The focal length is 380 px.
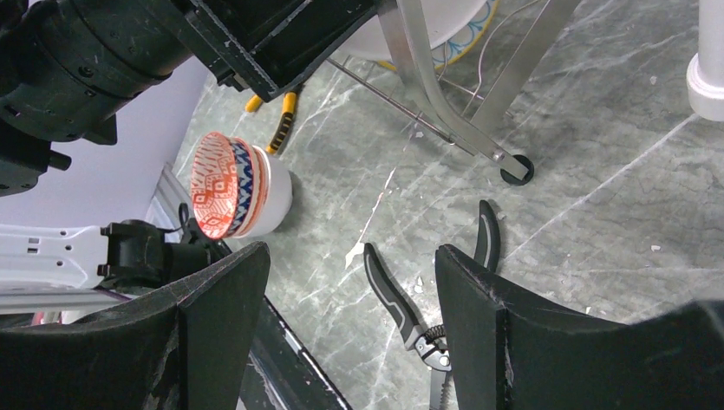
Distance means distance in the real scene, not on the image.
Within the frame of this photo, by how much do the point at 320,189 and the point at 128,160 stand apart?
48.4cm

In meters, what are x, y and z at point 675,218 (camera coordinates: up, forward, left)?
(-0.008, 0.220, -0.187)

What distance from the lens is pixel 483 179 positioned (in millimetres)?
305

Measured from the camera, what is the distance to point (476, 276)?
0.340 feet

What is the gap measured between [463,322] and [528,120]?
23.0cm

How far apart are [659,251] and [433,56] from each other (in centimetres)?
20.3

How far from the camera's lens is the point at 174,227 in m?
0.671

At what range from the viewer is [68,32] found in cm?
17.1

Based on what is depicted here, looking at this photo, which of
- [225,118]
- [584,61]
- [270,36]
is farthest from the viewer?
[225,118]

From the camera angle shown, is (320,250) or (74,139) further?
(320,250)

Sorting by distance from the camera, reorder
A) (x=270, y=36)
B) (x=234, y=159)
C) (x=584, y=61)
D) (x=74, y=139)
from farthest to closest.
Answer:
(x=234, y=159) → (x=584, y=61) → (x=74, y=139) → (x=270, y=36)

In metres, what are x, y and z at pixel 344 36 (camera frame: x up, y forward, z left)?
(0.079, 0.175, 0.008)

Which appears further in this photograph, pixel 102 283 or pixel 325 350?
pixel 102 283

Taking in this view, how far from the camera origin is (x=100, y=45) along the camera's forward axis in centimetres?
17.1

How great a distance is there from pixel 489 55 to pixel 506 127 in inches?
2.78

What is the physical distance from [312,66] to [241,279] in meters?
0.107

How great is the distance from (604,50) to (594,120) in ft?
0.169

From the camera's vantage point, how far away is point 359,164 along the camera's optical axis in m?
0.402

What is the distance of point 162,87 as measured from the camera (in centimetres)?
68.2

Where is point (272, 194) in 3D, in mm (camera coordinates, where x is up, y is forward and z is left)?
(12, 416, 98)

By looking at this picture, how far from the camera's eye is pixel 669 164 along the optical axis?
226mm

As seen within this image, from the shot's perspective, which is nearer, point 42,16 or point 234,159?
point 42,16

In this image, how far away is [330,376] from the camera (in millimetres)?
378
